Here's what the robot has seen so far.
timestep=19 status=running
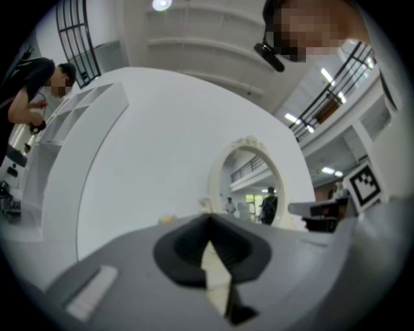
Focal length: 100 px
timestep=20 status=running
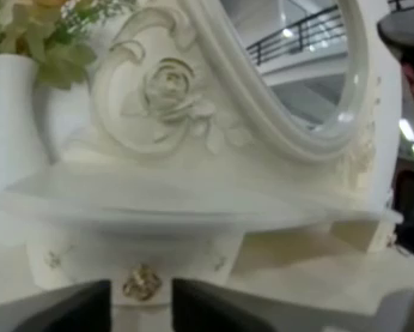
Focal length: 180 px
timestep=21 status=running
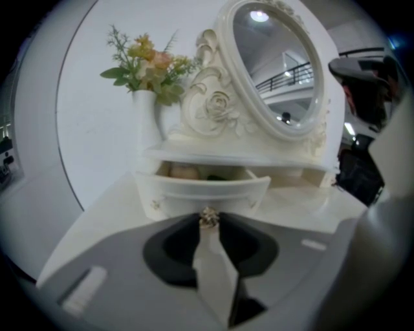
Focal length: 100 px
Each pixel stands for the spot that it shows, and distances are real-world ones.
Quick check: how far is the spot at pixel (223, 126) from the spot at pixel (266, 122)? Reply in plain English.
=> The straight-line distance between the spot at pixel (223, 126) and the spot at pixel (266, 122) is 13 cm.
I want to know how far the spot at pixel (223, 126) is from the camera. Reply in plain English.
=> The spot at pixel (223, 126) lies at roughly 24 cm from the camera.
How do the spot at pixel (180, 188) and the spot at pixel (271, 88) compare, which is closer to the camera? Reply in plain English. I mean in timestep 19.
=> Between the spot at pixel (180, 188) and the spot at pixel (271, 88), the lens is nearest to the spot at pixel (180, 188).
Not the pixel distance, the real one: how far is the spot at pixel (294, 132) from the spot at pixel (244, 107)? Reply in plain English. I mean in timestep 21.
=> The segment joining the spot at pixel (294, 132) and the spot at pixel (244, 107) has a length of 21 cm.
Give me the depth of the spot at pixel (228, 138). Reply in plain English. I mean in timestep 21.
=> The spot at pixel (228, 138) appears at a camera distance of 25 cm.
